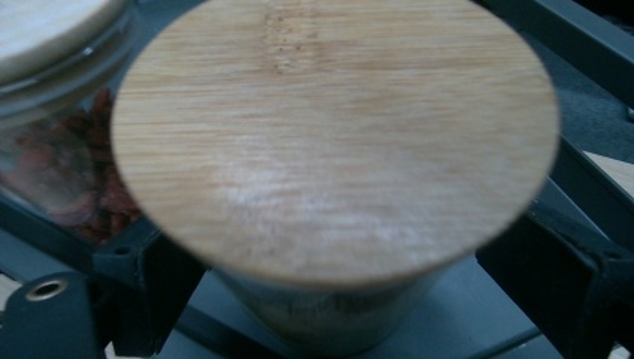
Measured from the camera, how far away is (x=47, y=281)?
0.06m

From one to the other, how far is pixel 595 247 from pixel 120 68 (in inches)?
4.48

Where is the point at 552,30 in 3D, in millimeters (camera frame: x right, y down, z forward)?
(93, -59, 127)

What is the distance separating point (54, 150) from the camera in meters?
0.08

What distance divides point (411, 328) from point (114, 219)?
109 mm

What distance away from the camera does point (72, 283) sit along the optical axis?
61 mm

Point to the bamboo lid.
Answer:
[337, 135]

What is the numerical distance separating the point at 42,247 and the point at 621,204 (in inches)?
8.46

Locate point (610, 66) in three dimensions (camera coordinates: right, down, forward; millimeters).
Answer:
(103, -39, 113)

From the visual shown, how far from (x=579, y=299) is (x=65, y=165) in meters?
0.12

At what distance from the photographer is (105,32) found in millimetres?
75

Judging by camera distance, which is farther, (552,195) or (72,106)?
(552,195)

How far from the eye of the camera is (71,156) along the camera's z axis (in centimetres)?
8.6

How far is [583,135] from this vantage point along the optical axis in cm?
101.7

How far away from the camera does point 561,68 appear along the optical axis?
1.27 m

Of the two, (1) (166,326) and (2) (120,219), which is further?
(2) (120,219)

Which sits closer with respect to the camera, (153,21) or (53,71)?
(53,71)

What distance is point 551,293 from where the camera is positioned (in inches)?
2.72
